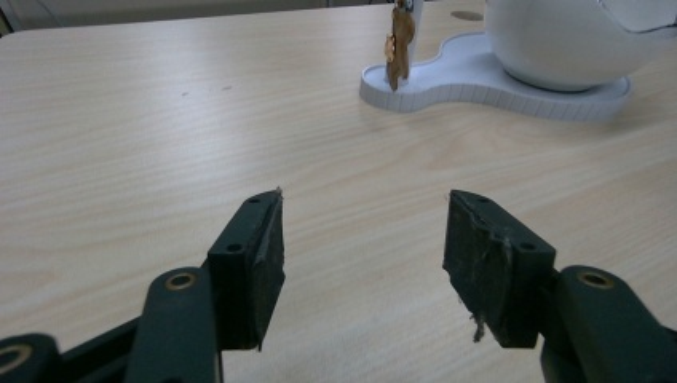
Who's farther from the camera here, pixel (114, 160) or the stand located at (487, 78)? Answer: the stand located at (487, 78)
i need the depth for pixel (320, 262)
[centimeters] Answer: 16.2 cm
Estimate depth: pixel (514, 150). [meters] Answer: 0.244 m
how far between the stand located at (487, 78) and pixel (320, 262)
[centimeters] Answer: 23.1 cm
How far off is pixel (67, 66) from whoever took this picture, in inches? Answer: 11.7 in
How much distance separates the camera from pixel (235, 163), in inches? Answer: 8.3 in
